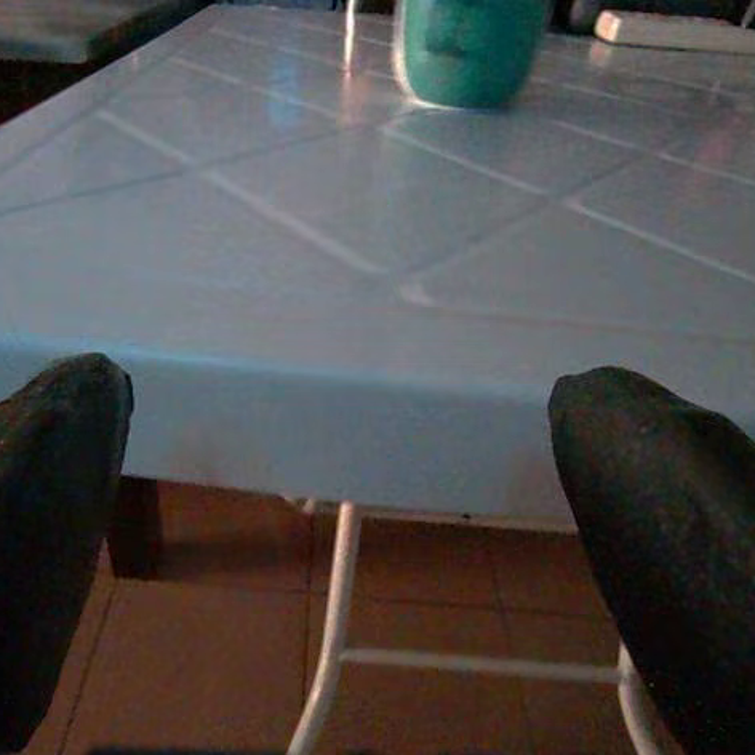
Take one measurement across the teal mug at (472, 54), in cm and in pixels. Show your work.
Physical size ~ 7.2 cm
Opposite edges: (395, 54), (533, 54)
Size in pixels = 533 - 395 = 138 px
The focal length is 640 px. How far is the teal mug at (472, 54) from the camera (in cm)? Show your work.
Depth = focal length * physical size / size in pixels = 640 * 7.2 / 138 = 33.4 cm
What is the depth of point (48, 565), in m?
0.071
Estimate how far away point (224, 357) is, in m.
0.150
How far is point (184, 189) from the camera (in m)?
0.240
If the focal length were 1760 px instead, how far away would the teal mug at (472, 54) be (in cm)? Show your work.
Depth = focal length * physical size / size in pixels = 1760 * 7.2 / 138 = 91.8 cm
